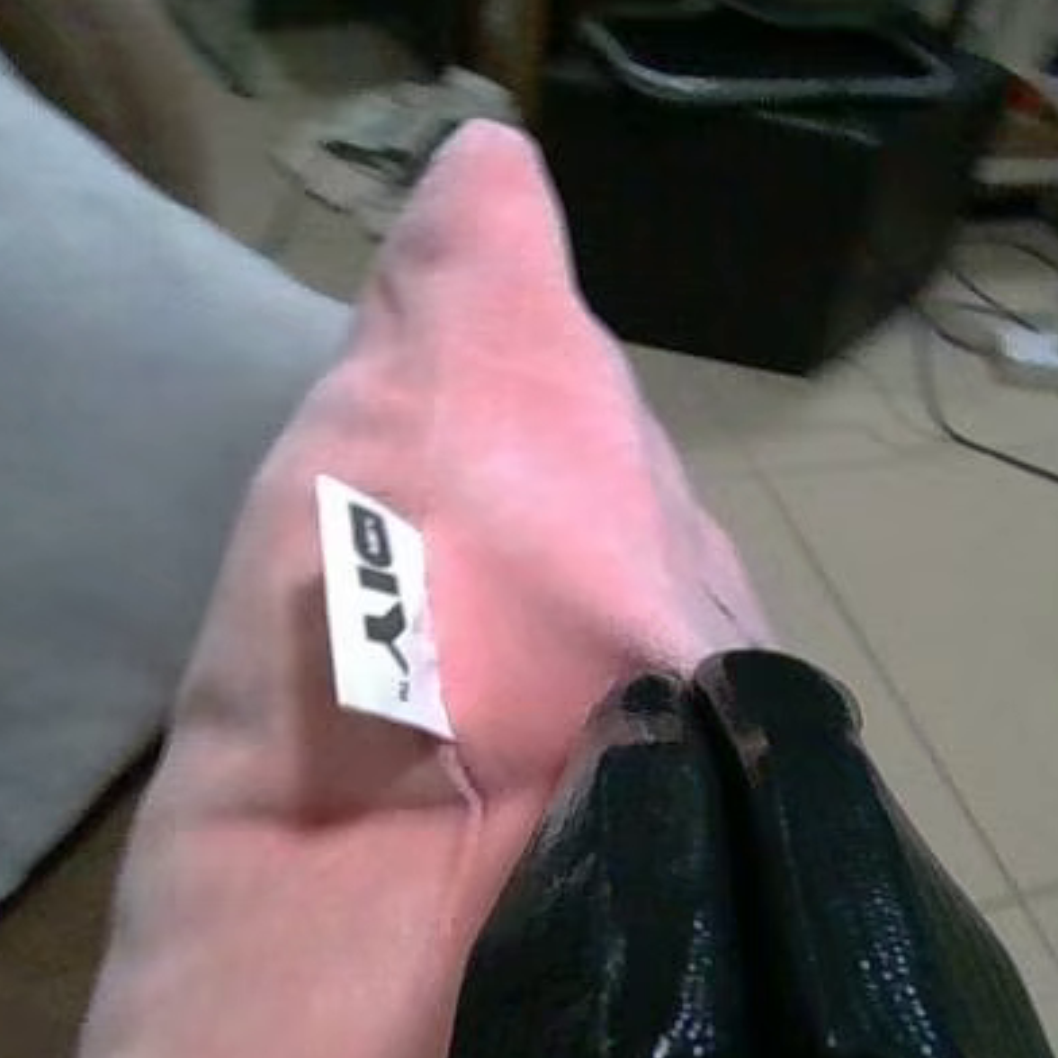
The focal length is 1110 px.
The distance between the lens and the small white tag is 0.126 metres.
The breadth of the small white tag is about 0.012 metres.
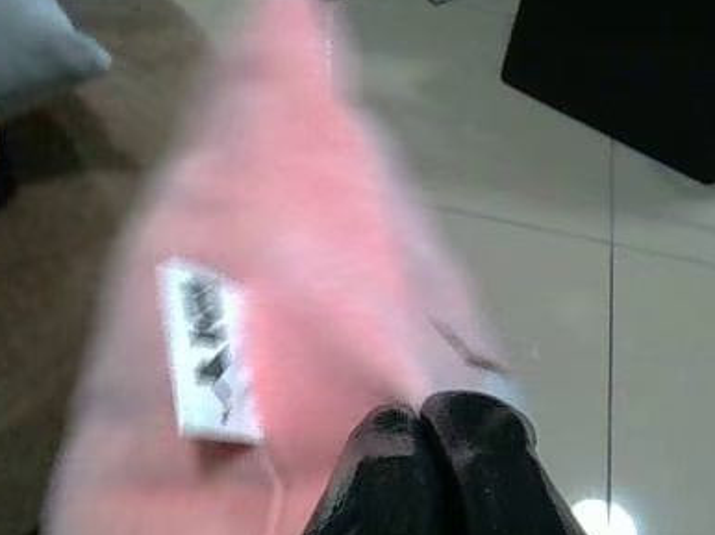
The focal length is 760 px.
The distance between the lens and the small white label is 0.132 metres.
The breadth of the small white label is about 0.014 metres.
